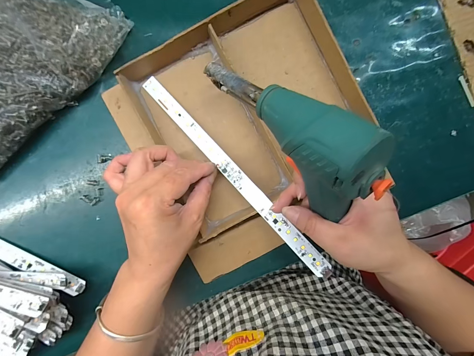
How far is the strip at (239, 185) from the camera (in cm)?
25.6
